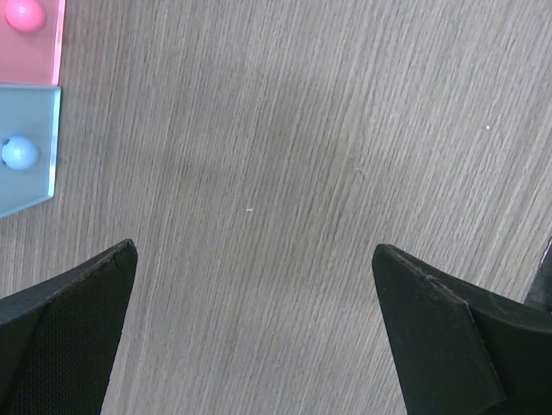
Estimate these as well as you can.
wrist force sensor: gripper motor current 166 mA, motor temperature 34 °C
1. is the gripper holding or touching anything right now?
no, its fingers are open and there's nothing between them.
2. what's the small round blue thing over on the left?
a blue ball
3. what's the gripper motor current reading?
166 mA
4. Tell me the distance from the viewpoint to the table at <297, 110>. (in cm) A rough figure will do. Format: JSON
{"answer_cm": 23}
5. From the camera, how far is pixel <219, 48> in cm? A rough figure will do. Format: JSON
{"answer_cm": 23}
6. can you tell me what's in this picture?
a grey wood-grain surface seen from above, with a pink tray and a blue tray at the upper left, each with a matching ball in it, and two black gripper fingers at the bottom.
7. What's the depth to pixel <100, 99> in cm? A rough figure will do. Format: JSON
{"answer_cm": 24}
